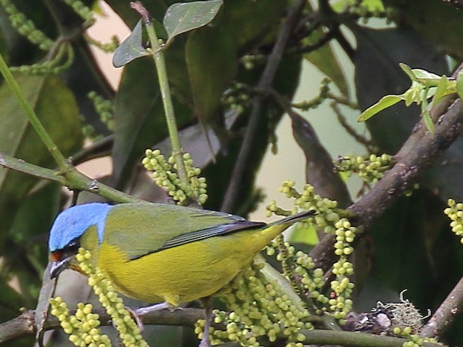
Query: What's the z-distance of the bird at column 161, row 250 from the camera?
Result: The estimated depth of the bird at column 161, row 250 from the camera is 678 millimetres.
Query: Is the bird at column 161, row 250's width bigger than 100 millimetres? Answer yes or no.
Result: No
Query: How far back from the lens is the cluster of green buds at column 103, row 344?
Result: The camera is separated from the cluster of green buds at column 103, row 344 by 486 millimetres.
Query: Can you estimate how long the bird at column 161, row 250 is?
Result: From one end to the other, the bird at column 161, row 250 is roughly 116 millimetres.
